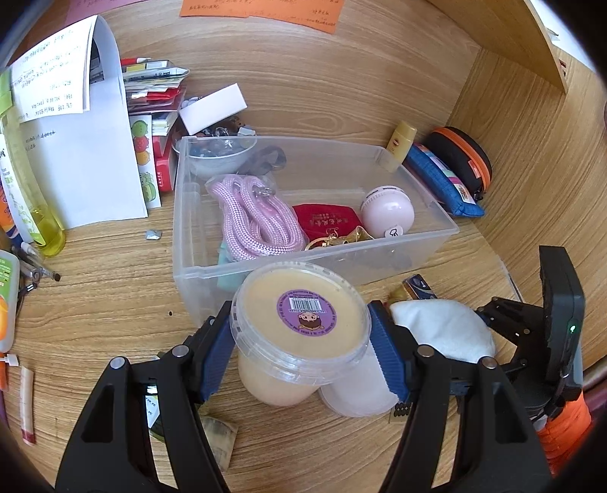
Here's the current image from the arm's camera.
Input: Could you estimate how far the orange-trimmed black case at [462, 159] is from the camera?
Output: ~12.8 inches.
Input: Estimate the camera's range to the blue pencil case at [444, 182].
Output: ~12.9 inches.
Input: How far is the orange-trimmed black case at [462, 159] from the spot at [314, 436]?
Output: ~17.6 inches.
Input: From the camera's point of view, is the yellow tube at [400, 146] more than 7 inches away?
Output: Yes.
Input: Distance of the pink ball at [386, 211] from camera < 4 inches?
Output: No.
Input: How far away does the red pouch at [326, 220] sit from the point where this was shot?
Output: ~10.0 inches.
